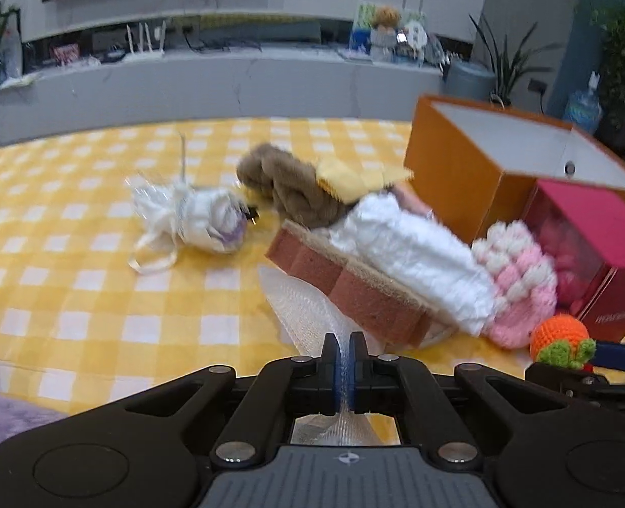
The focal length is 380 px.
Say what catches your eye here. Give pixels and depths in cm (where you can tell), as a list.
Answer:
- white mesh cloth (314,314)
- brown sponge (372,299)
- open orange box (463,176): 34.0 cm
- yellow checked tablecloth (93,278): 29.8 cm

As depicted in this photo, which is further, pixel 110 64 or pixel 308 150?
pixel 110 64

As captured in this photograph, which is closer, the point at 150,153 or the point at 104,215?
the point at 104,215

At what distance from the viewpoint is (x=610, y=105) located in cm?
190.1

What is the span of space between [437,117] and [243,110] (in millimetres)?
1441

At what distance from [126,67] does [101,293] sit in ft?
5.086

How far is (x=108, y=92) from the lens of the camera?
4.753 ft

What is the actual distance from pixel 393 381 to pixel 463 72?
1752mm

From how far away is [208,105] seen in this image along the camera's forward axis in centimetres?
160.1

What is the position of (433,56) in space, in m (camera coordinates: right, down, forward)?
(0.615, -1.044, 1.728)

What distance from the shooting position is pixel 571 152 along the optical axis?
478 mm

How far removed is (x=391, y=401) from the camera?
0.303ft

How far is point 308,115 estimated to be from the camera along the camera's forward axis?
1.720m

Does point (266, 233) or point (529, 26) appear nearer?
point (266, 233)

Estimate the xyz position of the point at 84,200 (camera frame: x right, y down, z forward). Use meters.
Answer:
(-0.273, -0.062, 0.389)

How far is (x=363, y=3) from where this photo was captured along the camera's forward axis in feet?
5.174

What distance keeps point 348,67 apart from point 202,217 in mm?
1552

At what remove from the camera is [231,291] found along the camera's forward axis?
0.305m
